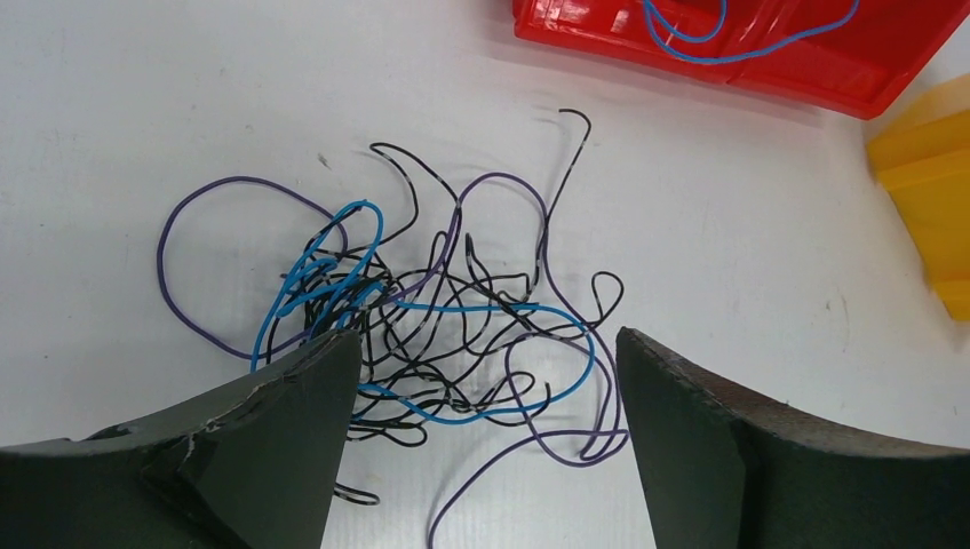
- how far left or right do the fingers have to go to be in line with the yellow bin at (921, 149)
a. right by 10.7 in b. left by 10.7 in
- a. right by 10.7 in
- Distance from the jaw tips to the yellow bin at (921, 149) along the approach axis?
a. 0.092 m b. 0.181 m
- b. 0.181 m
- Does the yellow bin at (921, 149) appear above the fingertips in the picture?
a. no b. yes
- b. yes
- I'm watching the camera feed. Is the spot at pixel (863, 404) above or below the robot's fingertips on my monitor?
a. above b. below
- b. below
